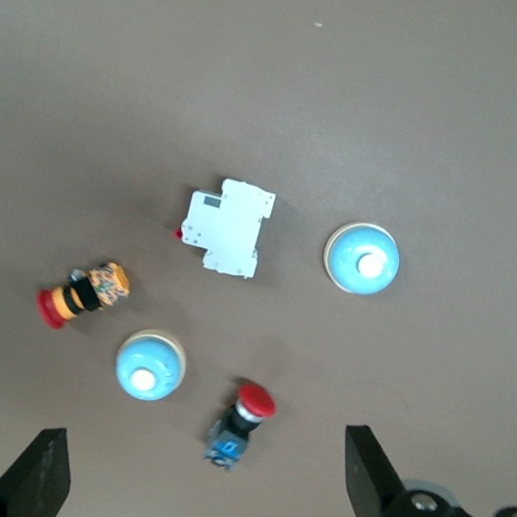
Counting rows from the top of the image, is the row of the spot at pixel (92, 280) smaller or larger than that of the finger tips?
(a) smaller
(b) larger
a
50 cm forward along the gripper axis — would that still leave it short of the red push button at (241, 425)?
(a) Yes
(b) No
b
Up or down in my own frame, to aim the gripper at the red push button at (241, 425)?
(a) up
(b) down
b
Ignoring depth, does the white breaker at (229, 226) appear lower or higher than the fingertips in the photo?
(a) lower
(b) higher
b
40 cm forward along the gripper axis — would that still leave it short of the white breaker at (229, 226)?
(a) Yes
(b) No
b
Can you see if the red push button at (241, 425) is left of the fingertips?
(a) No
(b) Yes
a
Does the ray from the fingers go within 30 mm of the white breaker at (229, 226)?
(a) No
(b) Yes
a
